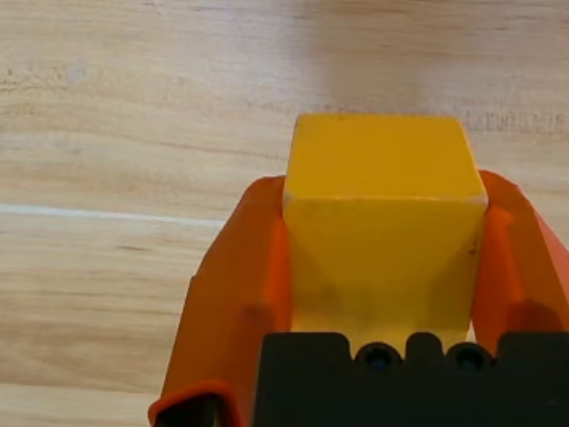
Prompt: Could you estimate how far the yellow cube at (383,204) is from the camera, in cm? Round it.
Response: 12 cm

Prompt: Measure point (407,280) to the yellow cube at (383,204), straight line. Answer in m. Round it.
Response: 0.02 m

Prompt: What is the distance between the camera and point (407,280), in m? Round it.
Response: 0.13 m

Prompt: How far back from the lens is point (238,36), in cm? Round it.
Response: 18 cm

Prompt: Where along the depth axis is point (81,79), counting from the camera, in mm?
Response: 198 mm

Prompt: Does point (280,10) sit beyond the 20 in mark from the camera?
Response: No

